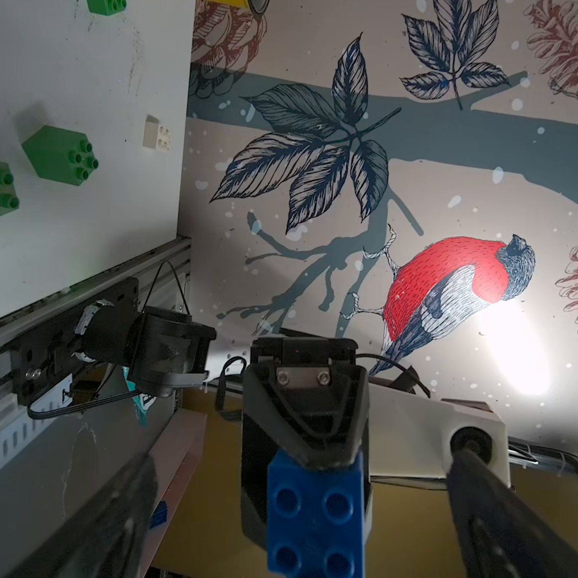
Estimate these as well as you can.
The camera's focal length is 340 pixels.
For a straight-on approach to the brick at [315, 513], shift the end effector 0.5cm right and 2.4cm down.
